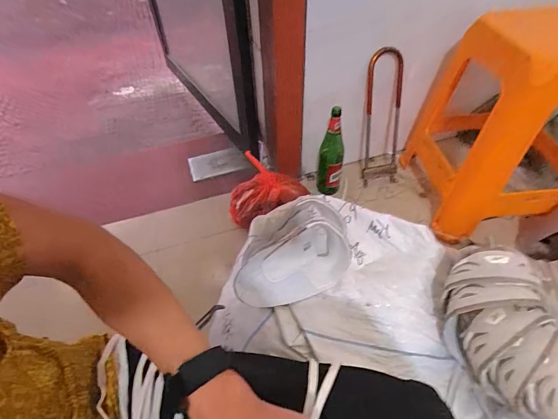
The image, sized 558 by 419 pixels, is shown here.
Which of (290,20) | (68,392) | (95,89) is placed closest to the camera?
(68,392)

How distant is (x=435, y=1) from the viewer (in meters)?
0.825

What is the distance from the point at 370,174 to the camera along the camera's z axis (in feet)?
3.288

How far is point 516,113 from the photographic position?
0.669 meters

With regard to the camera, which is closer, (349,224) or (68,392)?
(68,392)

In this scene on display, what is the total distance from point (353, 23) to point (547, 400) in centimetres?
70.1

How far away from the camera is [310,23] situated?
0.588 meters

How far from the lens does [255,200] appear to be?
0.868 m

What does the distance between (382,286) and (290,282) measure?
0.650 ft

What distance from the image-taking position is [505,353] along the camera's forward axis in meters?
0.541

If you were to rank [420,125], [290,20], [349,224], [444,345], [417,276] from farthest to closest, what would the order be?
[420,125] → [349,224] → [417,276] → [444,345] → [290,20]

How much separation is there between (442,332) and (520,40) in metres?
0.723

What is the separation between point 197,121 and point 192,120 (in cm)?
2.4

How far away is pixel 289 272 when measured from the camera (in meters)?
0.674

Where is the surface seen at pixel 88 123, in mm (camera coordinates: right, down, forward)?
(-760, -343, 1304)

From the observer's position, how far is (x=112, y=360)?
0.354 m

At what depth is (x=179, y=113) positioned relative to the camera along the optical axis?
130.0 cm

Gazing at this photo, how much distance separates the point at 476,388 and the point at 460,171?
0.486m

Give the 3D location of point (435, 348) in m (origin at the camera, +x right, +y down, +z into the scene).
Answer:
(0.298, 0.265, 0.621)

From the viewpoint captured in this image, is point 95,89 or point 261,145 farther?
point 95,89

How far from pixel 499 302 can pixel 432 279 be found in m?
0.143

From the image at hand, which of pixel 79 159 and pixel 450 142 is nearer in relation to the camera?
pixel 450 142

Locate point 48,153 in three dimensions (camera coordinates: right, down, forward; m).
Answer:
(-0.923, -0.222, 1.307)
